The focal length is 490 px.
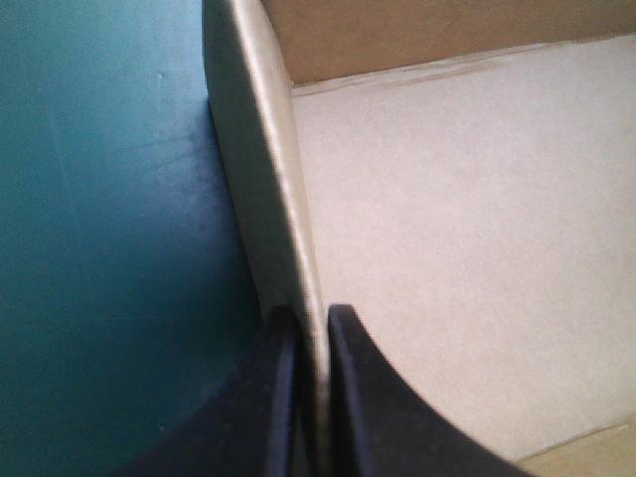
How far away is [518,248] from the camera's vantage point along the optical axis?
20.4 cm

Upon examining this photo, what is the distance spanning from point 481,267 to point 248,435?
15.3 centimetres

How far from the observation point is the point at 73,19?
170mm

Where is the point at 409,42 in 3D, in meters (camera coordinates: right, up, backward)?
(0.032, 0.057, -0.164)

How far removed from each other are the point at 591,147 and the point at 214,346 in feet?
0.58

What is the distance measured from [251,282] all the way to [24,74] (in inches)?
4.14

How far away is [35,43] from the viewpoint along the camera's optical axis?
16.7 cm

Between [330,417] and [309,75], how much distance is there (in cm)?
11.6

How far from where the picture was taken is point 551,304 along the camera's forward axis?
0.21m

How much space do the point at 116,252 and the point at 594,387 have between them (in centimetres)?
20.0

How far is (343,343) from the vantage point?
0.10 m

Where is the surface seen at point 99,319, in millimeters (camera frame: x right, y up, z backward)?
(-74, -37, -171)

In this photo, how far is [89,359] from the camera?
6.72 inches

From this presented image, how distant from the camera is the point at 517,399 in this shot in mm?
201

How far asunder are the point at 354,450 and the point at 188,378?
12.8 centimetres

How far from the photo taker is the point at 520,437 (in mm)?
201

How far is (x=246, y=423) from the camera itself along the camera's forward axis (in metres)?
0.07

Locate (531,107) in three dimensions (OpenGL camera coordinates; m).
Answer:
(0.089, 0.044, -0.203)
